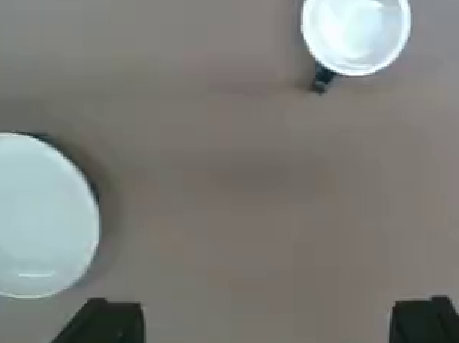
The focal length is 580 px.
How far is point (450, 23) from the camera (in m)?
0.586
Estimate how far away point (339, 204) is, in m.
0.636
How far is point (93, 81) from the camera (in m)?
0.638
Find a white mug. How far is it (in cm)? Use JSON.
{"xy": [357, 21], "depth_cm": 57.0}
